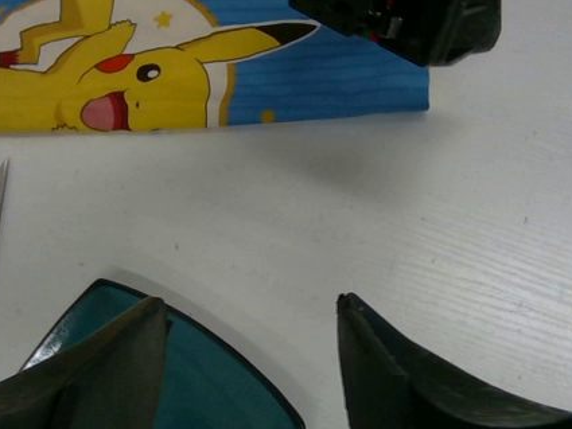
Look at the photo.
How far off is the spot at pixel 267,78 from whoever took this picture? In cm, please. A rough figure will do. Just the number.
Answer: 38
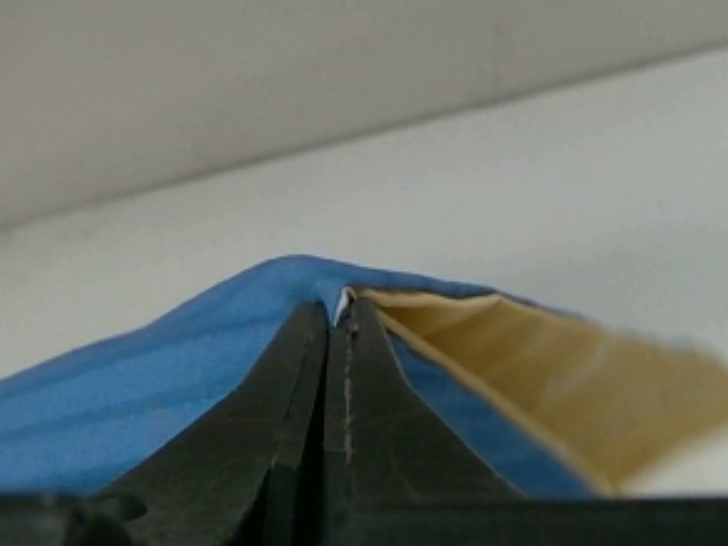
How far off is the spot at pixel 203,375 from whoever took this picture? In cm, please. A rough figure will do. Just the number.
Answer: 18
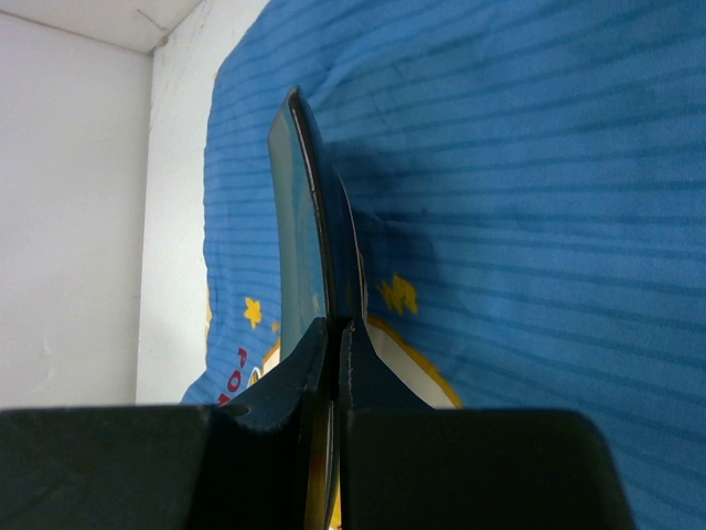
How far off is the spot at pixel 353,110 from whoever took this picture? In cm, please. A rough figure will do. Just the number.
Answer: 26
